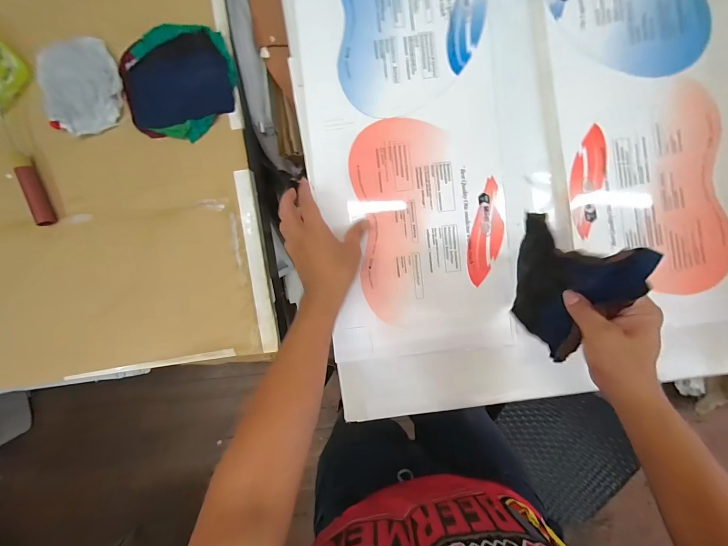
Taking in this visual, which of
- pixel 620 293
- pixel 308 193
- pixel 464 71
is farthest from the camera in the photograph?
pixel 464 71

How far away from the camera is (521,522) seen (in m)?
0.31

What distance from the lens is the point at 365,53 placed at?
460 mm

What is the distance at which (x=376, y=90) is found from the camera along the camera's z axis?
461 mm

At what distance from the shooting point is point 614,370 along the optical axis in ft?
0.99

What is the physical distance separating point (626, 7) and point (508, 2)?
160 millimetres

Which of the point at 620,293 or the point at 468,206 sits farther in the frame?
the point at 468,206

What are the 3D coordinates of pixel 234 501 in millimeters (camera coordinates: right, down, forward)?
(-106, 186, 256)

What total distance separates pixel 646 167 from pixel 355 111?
0.42m

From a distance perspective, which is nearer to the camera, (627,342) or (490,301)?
(627,342)

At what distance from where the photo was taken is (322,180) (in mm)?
471

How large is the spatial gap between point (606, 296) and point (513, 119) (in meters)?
0.29

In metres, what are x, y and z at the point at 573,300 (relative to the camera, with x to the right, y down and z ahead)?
(0.230, 0.031, 0.343)

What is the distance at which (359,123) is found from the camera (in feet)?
1.52

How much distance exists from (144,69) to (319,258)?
0.47 meters

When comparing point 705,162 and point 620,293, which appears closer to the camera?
point 620,293

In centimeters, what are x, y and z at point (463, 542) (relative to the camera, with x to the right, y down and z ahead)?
(8.3, 22.4, 26.1)

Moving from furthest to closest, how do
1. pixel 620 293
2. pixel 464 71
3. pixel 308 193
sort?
pixel 464 71 → pixel 308 193 → pixel 620 293

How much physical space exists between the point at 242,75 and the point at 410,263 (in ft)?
1.42

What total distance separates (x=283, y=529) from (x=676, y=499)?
0.35 metres

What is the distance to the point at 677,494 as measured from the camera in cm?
28.1

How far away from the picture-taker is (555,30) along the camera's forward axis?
1.449ft

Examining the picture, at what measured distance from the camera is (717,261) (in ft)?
1.46
